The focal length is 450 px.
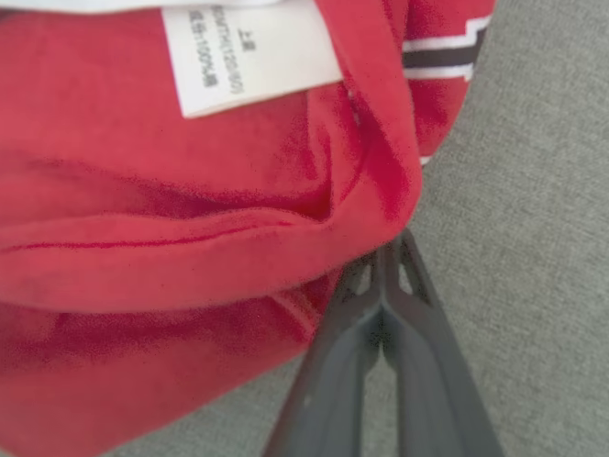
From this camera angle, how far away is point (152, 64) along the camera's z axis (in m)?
0.092

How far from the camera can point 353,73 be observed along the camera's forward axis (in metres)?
0.082

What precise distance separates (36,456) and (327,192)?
0.074m

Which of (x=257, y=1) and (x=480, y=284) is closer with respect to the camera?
(x=257, y=1)

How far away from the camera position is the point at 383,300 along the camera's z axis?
7.6cm

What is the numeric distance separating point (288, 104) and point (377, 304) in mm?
43

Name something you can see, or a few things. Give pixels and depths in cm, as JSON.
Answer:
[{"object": "rectangular white care label", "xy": [250, 50], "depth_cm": 8.8}, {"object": "garment", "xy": [159, 239], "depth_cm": 8.4}]

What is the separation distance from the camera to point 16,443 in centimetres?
9.3

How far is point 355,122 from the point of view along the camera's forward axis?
0.086 metres

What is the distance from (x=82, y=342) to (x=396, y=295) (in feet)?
0.193

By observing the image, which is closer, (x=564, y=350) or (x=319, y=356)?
(x=319, y=356)

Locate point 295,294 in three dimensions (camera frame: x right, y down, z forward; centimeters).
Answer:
(-0.2, 1.4, 9.9)

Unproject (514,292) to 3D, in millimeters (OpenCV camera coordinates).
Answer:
(51, 16, 105)

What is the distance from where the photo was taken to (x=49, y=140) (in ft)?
0.308

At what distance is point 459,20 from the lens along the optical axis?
0.084m

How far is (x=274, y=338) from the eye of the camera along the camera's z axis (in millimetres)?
102

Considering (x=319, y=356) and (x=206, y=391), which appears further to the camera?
(x=206, y=391)

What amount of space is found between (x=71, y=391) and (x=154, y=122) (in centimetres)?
5.1
